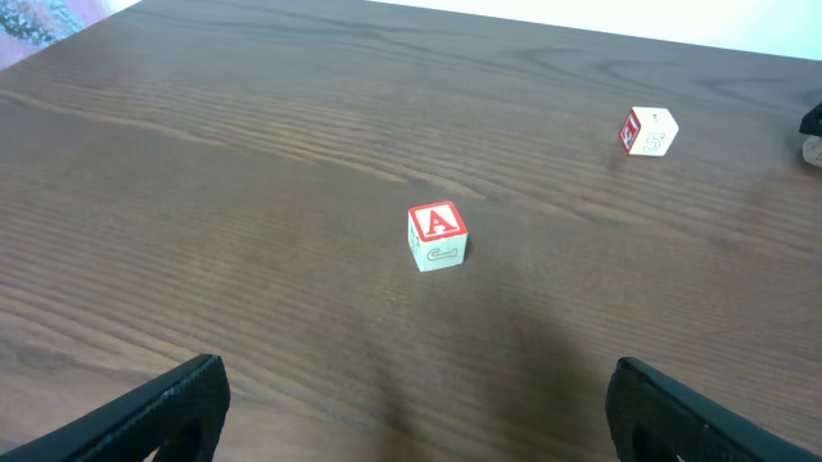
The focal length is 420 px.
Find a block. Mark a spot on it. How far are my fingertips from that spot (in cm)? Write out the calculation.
Where the fingertips would meet: pixel (410, 379), depth ≈ 9.5 cm
Block: pixel (438, 231), depth ≈ 25.2 cm
Ahead = object depth − fingertip depth = 25.2 − 9.5 = 15.7 cm
Right of the fingertips ≈ 1.5 cm
Down from the fingertips ≈ -3.4 cm
Distance = √(ahead² + right² + down²) = √(15.7² + 1.5² + (-3.4)²) = 16.1 cm
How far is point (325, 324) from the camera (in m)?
0.241
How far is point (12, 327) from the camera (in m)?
0.234
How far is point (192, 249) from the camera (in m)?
0.275
